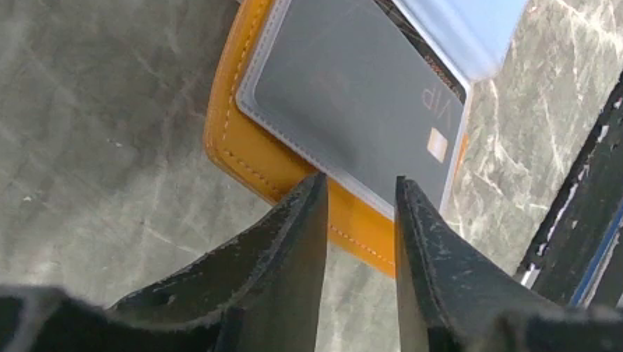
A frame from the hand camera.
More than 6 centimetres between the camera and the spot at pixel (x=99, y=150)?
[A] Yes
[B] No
A
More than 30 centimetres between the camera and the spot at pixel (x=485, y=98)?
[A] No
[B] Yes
A
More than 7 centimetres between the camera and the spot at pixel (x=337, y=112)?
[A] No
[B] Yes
B
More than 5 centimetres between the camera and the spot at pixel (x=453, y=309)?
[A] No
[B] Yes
B
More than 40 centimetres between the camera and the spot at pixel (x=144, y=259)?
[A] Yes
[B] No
B
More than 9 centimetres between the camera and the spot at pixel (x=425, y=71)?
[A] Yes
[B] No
A
